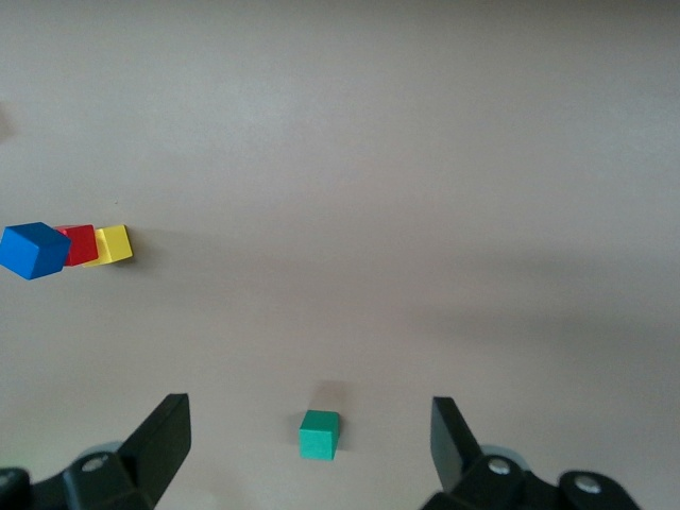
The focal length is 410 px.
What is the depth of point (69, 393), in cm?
70.4
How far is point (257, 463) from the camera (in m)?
0.676
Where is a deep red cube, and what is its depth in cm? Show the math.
Pixel: (81, 234)
Edges: (73, 225), (81, 264)
Apparent size = √((81 - 73)² + (264 - 225)²) = 40 px
True size ≈ 5.2 cm
Distance from the camera = focal length × true size / apparent size = 410 × 5.2 / 40 = 53.3 cm
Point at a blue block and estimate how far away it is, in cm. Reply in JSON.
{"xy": [34, 250], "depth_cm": 48.1}
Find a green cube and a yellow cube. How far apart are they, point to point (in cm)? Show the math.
Green cube: at (320, 429), depth ≈ 59.2 cm
Yellow cube: at (114, 249), depth ≈ 59.0 cm
Gap across the image ≈ 39.6 cm
Depth gap = 59.2 - 59.0 = 0.2 cm
Total distance = √(gap across the image² + depth gap²) = √(39.6² + 0.2²) = 39.6 cm
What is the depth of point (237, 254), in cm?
60.3
